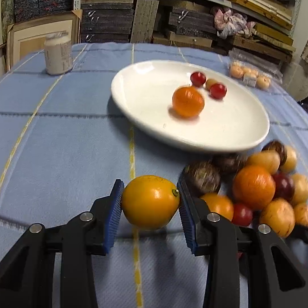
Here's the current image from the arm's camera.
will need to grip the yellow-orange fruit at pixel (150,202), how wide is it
3.6 centimetres.
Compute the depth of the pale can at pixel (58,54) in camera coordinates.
29.6 centimetres.
